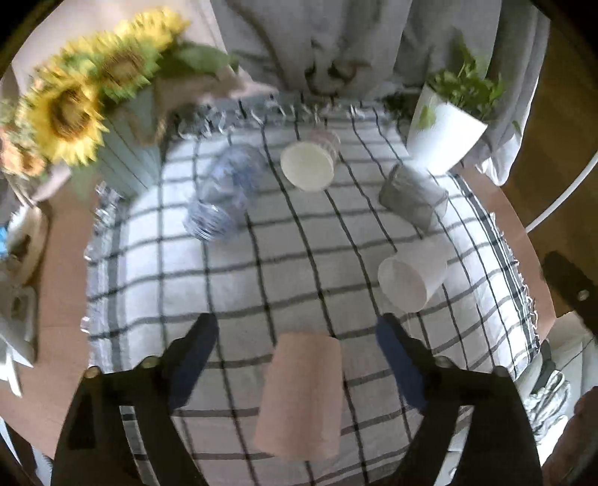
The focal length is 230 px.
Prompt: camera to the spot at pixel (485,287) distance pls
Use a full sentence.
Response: The distance from the camera to the spot at pixel (485,287) is 0.276 m.

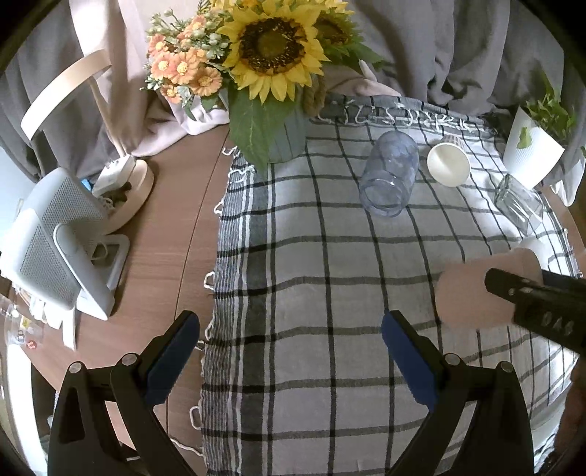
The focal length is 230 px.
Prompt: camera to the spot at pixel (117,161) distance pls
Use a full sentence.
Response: The distance from the camera to the spot at pixel (117,161) is 0.338 m.

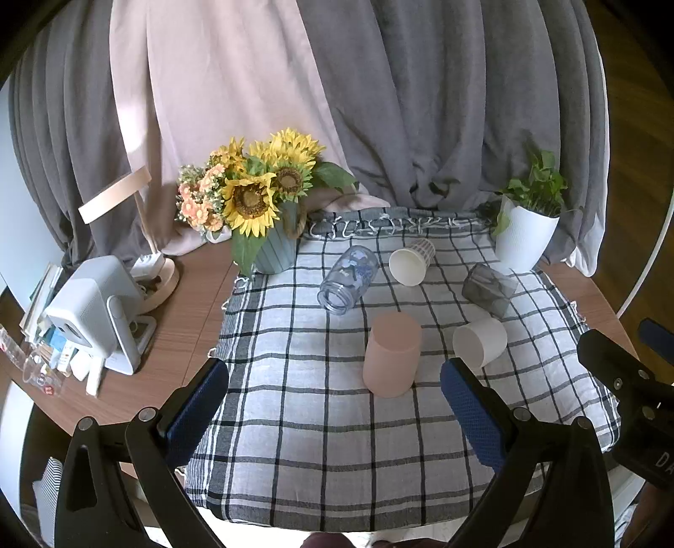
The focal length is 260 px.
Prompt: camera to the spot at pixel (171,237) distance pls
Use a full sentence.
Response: The distance from the camera to the spot at pixel (171,237) is 0.640 m.

